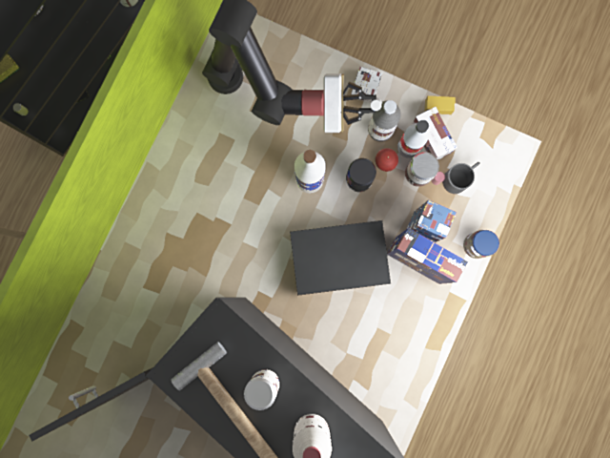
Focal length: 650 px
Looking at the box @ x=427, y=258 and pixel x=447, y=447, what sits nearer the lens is the box @ x=427, y=258.
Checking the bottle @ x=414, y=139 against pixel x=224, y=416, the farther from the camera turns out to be the bottle @ x=414, y=139.
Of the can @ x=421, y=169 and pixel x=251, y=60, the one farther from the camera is the can @ x=421, y=169.
